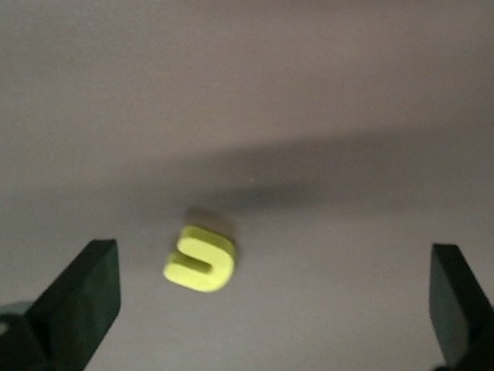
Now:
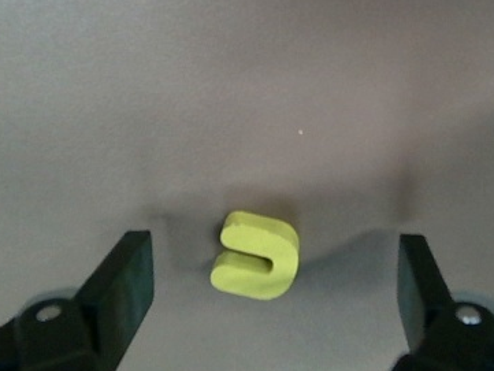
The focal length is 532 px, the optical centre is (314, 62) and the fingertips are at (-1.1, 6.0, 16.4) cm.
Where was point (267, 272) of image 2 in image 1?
[208, 273]
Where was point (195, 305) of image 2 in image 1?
[147, 289]
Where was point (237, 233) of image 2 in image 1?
[189, 244]
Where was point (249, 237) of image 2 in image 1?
[198, 248]
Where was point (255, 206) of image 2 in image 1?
[206, 222]
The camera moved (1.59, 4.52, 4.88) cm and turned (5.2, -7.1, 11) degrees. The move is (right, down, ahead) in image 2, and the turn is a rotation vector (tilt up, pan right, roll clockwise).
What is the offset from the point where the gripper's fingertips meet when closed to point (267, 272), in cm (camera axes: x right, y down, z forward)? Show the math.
Same point in image 1: (208, 273)
Lens distortion: small
Corrected for the turn = (208, 273) rotated by (-5.2, 7.1, -11) degrees = (320, 339)
Disparity in y = 339 - 272 = 67 px
Pixels from centre = 339 - 62 = 277 px
Depth = (focal length * move down - pixels from centre * move ahead) / disparity = (532 * 4.52 - 277 * 4.88) / 67 = (2404.64 - 1351.76) / 67 = 1052.88 / 67 = 15.7 cm
Right of the camera = (x - centre x) * depth / focal length = (267 - 314) * 15.7 / 532 = -1.4 cm
Down from the camera = (y - centre y) * depth / focal length = (272 - 62) * 15.7 / 532 = 6.2 cm
Offset = (right, down, depth) - fingertips = (-1.4, 6.2, 15.7) - (-1.1, 6.0, 16.4) = (-0.3, 0.2, -0.7) cm
Would closing now pinch that exact spot? yes
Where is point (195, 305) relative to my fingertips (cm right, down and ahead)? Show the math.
Same point in image 1: (147, 289)
Lens distortion: small
Corrected for the turn = (147, 289) rotated by (-5.2, 7.1, -11) degrees = (262, 364)
Disparity in x = 262 - 195 = 67 px
Pixels from centre = 262 - 314 = -52 px
Depth = (focal length * move right - pixels from centre * move ahead) / disparity = (532 * 1.59 - (-52) * 4.88) / 67 = (845.88 - (-253.76)) / 67 = 1099.64 / 67 = 16.4 cm
Right of the camera = (x - centre x) * depth / focal length = (195 - 314) * 16.4 / 532 = -3.7 cm
Down from the camera = (y - centre y) * depth / focal length = (305 - 62) * 16.4 / 532 = 7.5 cm
Offset = (right, down, depth) - fingertips = (-3.7, 7.5, 16.4) - (-1.1, 6.0, 16.4) = (-2.6, 1.5, 0.0) cm
Would closing now pinch that exact spot? maybe
